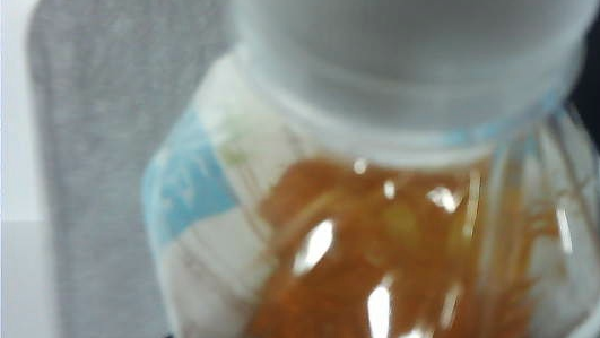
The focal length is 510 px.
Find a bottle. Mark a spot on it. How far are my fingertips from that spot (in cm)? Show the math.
Where the fingertips would meet: pixel (374, 265), depth ≈ 12.3 cm
Bottle: pixel (418, 53), depth ≈ 31.1 cm
Ahead = object depth − fingertip depth = 31.1 − 12.3 = 18.8 cm
Right of the fingertips ≈ 2.8 cm
Down from the fingertips ≈ -8.3 cm
Distance = √(ahead² + right² + down²) = √(18.8² + 2.8² + (-8.3)²) = 20.7 cm
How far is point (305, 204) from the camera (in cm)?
19.4
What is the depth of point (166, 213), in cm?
18.0
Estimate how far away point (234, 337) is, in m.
0.08
